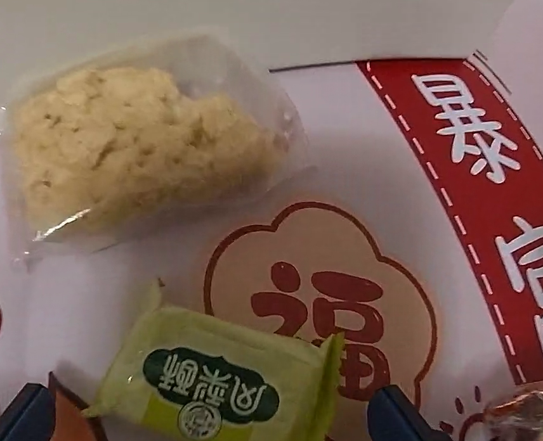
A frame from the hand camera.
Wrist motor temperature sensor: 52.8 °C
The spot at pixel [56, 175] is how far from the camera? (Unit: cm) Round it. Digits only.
11
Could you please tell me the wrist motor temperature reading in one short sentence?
The wrist motor temperature is 52.8 °C.
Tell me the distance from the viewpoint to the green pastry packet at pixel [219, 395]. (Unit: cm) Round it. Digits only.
10
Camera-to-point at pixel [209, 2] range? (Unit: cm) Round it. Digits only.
12
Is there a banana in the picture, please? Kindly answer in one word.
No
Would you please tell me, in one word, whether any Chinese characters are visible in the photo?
Yes
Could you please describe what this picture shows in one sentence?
A clear bag of pale, crumbly food and a green wrapped packet lie on a white surface printed with Chinese characters and a red band.
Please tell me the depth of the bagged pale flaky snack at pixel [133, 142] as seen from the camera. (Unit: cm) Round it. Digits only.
12
